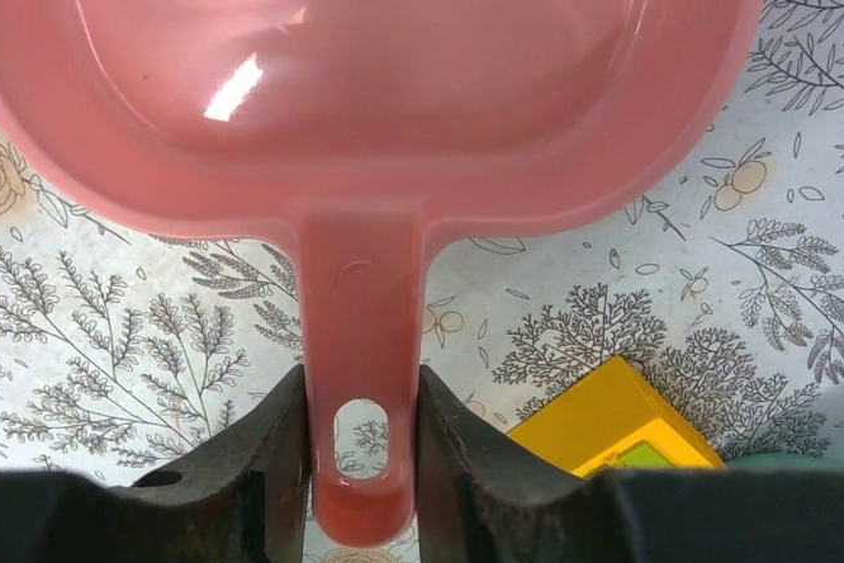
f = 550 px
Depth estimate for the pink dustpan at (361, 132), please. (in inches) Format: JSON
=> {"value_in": 5.1}
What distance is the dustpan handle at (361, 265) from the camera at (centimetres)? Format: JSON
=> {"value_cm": 11.0}
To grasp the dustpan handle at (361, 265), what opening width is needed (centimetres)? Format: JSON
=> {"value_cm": 2.4}
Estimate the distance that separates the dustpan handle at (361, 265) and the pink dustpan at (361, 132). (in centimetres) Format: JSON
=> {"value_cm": 3.8}
